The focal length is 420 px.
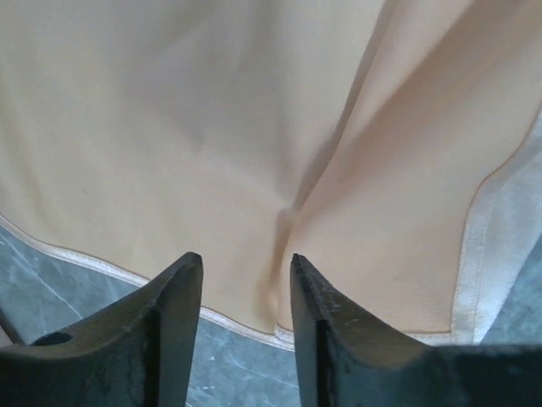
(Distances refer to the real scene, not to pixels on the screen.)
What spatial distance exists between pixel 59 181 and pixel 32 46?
6.5 centimetres

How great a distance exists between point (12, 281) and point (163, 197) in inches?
4.73

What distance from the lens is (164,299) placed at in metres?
0.10

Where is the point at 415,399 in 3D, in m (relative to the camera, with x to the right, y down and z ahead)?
(0.013, 0.018, 0.039)

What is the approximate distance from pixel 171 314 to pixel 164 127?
0.374ft

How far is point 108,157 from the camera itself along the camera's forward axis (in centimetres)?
20.2

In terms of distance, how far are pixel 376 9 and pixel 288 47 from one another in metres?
0.04

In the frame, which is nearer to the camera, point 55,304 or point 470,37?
point 470,37

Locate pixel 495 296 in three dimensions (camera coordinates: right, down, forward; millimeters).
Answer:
(108, 45, 203)

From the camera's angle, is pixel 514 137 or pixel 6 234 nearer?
pixel 514 137

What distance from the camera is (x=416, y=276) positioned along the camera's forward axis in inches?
8.06

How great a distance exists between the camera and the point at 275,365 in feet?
0.80

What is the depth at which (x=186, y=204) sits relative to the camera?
207 mm

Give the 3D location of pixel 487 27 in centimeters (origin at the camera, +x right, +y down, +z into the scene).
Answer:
(7.9, -6.4, 15.7)

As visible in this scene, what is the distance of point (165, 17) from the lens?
0.562 ft

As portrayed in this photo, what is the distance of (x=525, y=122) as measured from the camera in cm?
16.8

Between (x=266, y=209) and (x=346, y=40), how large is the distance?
3.20 inches

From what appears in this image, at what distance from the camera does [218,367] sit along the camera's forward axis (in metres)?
0.25

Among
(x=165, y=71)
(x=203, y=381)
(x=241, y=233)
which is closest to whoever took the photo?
(x=165, y=71)

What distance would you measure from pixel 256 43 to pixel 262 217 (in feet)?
0.26

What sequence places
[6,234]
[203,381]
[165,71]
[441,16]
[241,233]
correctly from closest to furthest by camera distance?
[441,16]
[165,71]
[241,233]
[6,234]
[203,381]

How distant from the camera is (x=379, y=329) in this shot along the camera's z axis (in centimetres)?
8.4

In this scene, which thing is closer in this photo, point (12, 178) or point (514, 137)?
point (514, 137)
